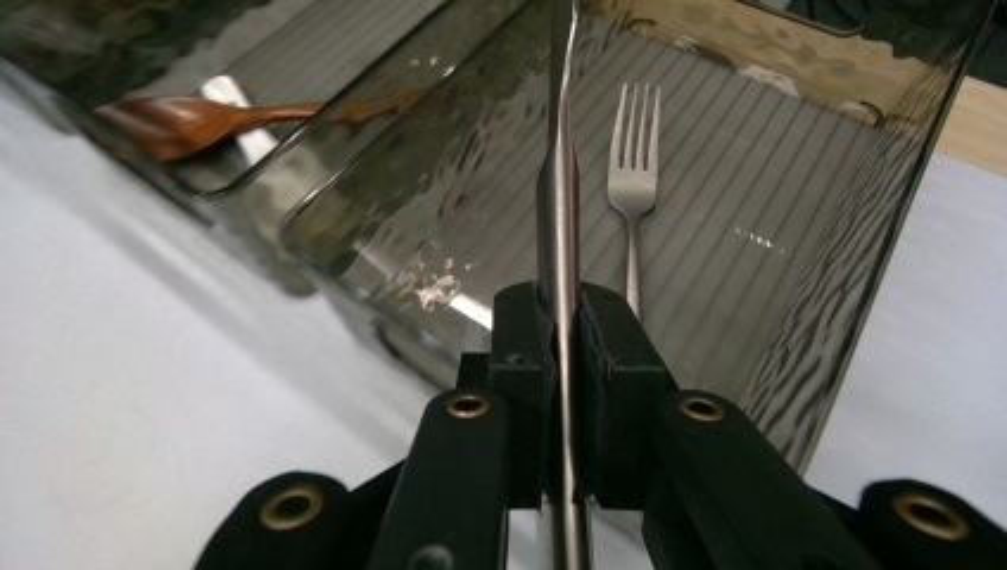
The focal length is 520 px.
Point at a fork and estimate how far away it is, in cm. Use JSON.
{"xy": [635, 150], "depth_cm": 26.2}
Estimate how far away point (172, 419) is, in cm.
20.7
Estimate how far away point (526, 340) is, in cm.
8.2
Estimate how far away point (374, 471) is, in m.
0.194
